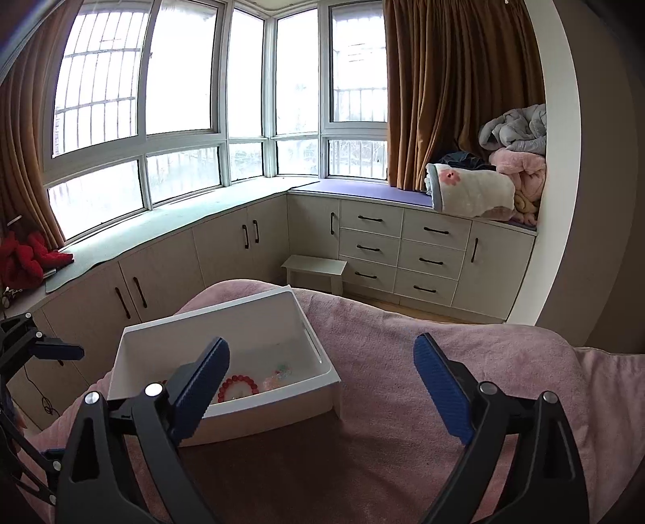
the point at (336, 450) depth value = 241 millimeters.
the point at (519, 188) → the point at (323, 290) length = 1248 millimeters.
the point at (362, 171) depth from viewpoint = 1844 millimeters.
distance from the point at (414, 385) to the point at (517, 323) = 1096 millimeters.
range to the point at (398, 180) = 1552 millimeters.
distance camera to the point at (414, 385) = 304 millimeters.
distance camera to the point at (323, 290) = 1468 millimeters.
